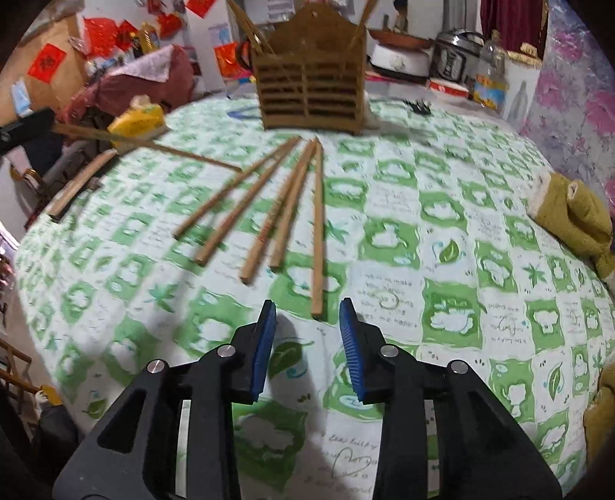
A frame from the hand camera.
Q: checking depth order, point (372, 96) or point (285, 432) nearer the camera?
A: Point (285, 432)
Q: How far from the camera would you say point (429, 77) is in mm?
A: 623 millimeters
Q: Kindly provide the distance between point (333, 234) and point (372, 96). (Unit: mm)
A: 467 millimeters
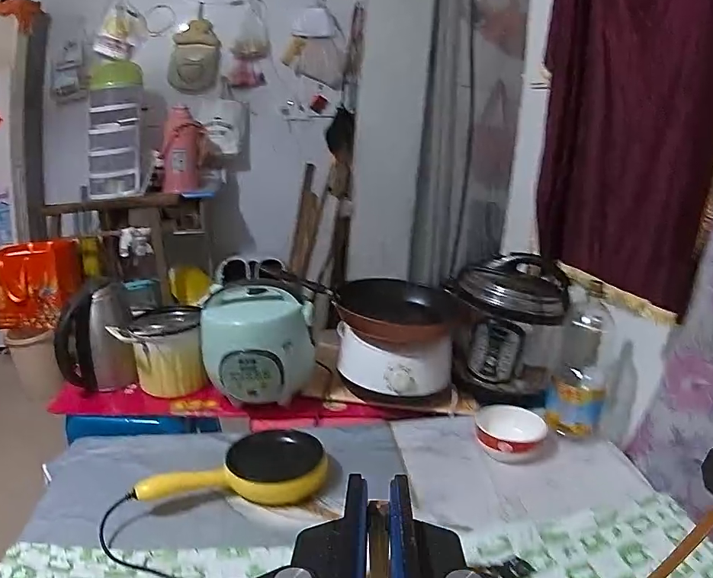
Q: checking depth order, point (425, 305) or point (534, 76) nearer the camera?
A: Point (425, 305)
Q: How far from the camera would you say point (208, 268) is in mm?
A: 2160 millimeters
Q: Kindly provide the distance between point (534, 76) and point (382, 74). (Unit: mm)
A: 1062 millimeters
